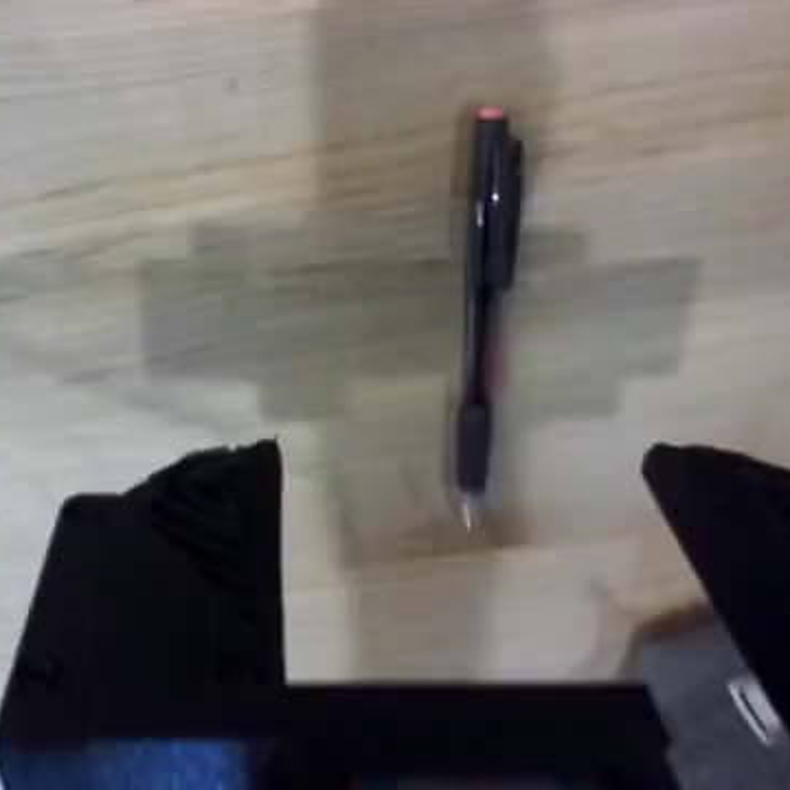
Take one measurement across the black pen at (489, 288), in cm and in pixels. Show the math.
Real span ≈ 14.7 cm
Edges: (476, 521), (500, 109)
Apparent span = √((500 - 476)² + (521 - 109)²) = 413 px
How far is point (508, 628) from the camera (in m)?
0.326
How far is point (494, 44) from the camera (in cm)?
23.6
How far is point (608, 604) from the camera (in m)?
0.321
